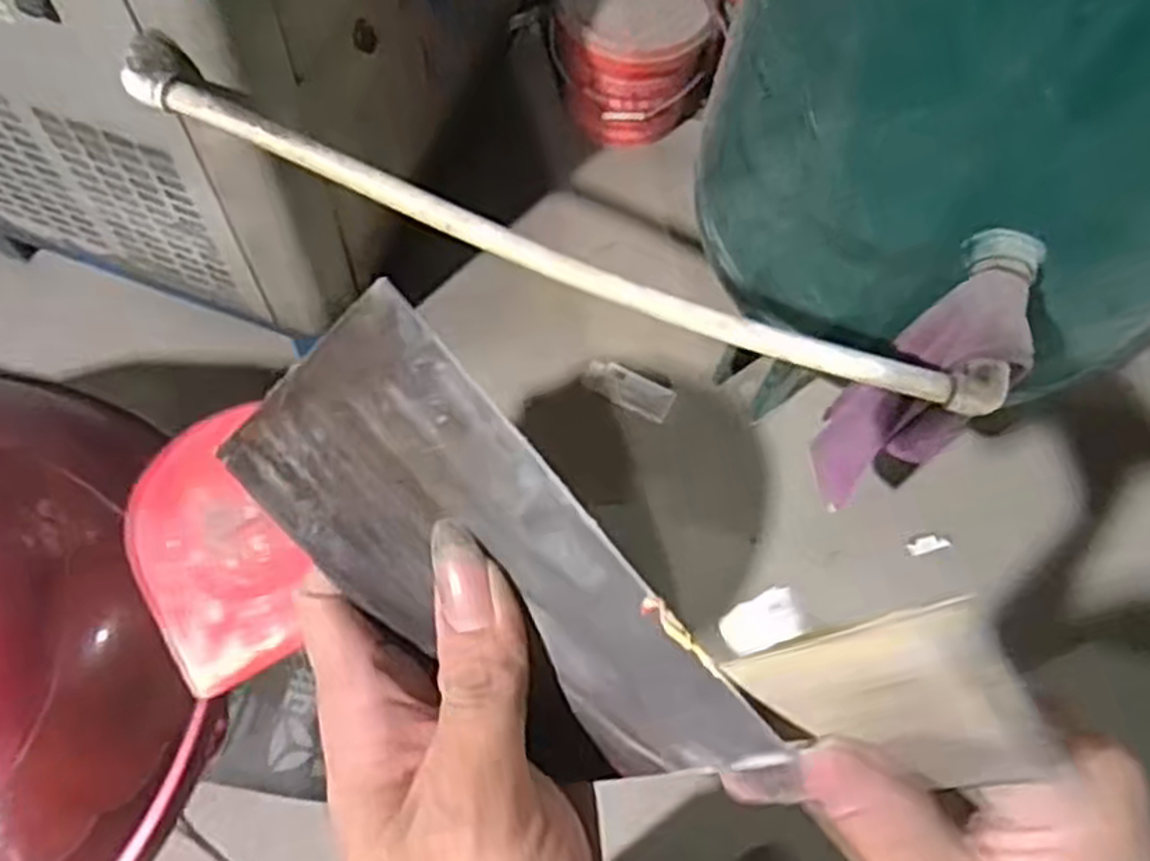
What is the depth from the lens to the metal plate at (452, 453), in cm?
23.9
